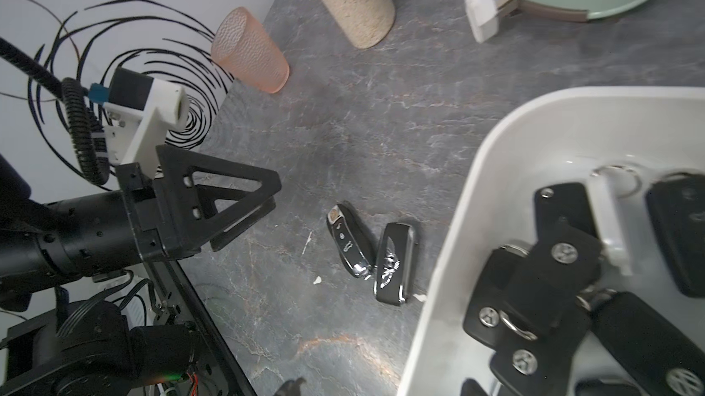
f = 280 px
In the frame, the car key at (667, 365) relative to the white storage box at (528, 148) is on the right.
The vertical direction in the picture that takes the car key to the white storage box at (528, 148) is up.
